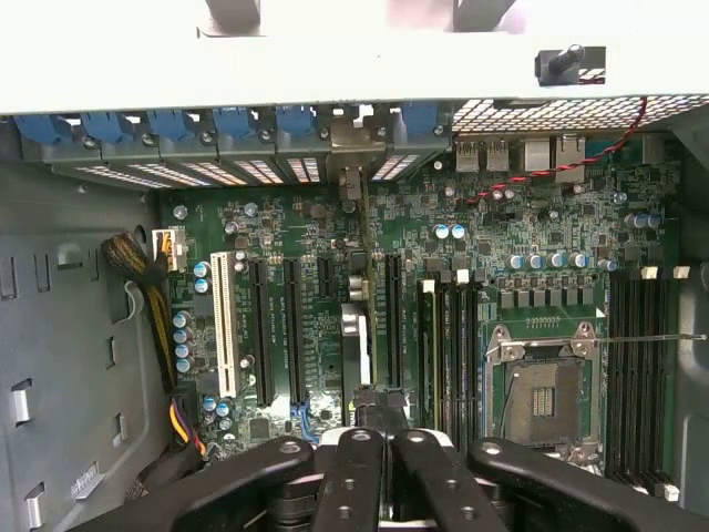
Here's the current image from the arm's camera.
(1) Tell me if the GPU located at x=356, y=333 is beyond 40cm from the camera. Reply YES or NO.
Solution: NO.
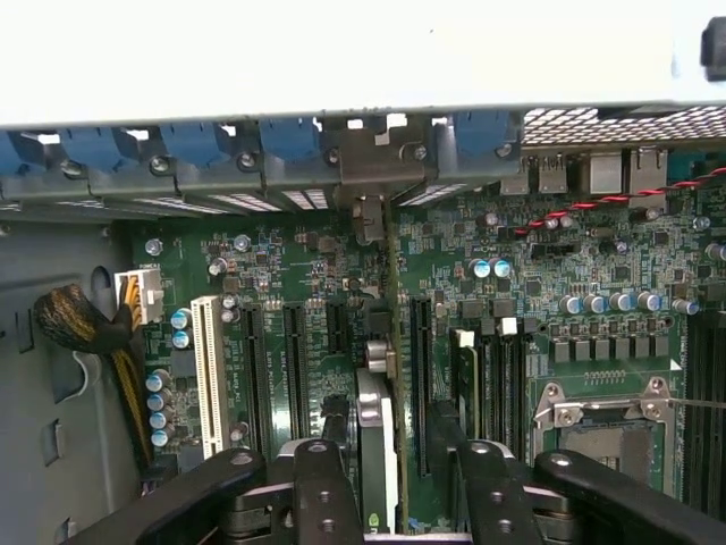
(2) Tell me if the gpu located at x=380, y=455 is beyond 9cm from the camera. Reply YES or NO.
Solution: YES.
